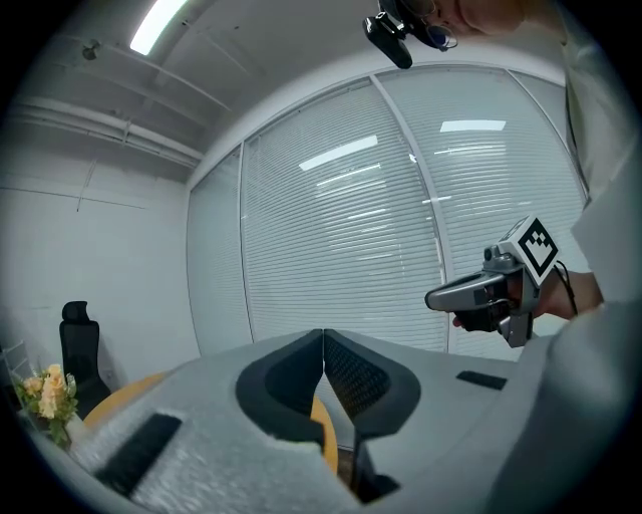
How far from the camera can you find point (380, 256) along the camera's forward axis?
62.5 cm

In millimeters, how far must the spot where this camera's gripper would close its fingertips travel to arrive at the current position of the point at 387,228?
604

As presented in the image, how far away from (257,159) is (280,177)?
0.36 meters

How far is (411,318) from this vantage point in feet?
1.82

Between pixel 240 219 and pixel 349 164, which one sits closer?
pixel 349 164

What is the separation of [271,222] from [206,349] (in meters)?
1.56

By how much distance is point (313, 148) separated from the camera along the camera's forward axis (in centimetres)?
79.7

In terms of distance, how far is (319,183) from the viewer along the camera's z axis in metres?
0.77

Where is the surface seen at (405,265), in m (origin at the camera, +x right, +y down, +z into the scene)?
(0.350, 0.041, 0.581)

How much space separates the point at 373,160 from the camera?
65.0 cm

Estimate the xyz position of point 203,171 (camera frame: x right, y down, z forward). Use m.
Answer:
(-1.401, -1.002, 1.382)

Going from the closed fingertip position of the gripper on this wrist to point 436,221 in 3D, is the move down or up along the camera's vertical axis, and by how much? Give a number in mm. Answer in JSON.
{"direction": "up", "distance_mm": 195}

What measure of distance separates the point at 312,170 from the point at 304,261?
516mm

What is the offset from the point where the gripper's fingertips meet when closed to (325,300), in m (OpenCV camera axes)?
(0.012, 0.165, 0.606)

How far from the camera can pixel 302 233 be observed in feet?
2.59

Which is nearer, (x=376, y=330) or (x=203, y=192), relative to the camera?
(x=376, y=330)

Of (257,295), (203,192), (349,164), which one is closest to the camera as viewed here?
(349,164)

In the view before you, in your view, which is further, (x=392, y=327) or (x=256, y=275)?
(x=256, y=275)

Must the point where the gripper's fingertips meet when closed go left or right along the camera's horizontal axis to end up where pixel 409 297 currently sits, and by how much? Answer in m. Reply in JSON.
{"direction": "right", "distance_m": 0.359}

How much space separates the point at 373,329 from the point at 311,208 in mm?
666

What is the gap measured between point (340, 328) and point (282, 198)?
788mm

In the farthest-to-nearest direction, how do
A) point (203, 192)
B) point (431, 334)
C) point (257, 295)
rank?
point (203, 192) > point (257, 295) > point (431, 334)

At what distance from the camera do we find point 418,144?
0.55 m

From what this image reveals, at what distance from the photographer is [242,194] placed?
1.00 meters

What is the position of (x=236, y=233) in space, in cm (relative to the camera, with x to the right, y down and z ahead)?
(-61.3, -16.0, 99.8)

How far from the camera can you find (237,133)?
112.9 centimetres

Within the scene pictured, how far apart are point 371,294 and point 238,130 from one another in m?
1.83
